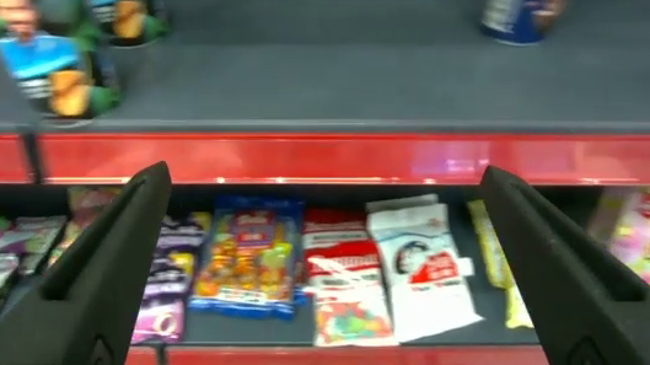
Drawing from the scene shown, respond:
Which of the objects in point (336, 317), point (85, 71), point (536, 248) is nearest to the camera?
point (536, 248)

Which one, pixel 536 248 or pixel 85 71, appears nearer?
pixel 536 248

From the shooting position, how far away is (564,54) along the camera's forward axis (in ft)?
1.381

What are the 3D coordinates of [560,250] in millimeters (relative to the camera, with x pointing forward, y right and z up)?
(98, 55, -16)

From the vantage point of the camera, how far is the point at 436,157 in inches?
12.73

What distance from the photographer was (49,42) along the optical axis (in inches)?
10.53

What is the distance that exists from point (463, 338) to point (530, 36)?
43.5 centimetres

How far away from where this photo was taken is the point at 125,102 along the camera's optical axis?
1.093 ft

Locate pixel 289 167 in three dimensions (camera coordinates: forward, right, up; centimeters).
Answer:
(31.9, -2.9, 1.1)

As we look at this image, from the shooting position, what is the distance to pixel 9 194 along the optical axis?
75.8cm

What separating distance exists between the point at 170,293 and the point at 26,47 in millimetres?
456

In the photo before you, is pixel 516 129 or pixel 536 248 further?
pixel 516 129

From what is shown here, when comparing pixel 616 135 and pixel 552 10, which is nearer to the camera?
pixel 616 135

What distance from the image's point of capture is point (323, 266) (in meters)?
0.658

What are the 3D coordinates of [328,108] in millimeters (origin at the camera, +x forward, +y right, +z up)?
(338, 2, 60)

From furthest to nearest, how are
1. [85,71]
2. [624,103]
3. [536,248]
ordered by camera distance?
[624,103], [85,71], [536,248]

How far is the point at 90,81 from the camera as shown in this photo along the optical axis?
0.978 ft

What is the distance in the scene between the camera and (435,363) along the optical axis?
24.94 inches

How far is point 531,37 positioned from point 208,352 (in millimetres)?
577

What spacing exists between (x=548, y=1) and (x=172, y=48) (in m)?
0.368

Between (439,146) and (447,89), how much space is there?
0.074 meters

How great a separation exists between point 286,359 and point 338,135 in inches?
16.77

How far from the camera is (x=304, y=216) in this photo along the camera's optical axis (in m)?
0.771
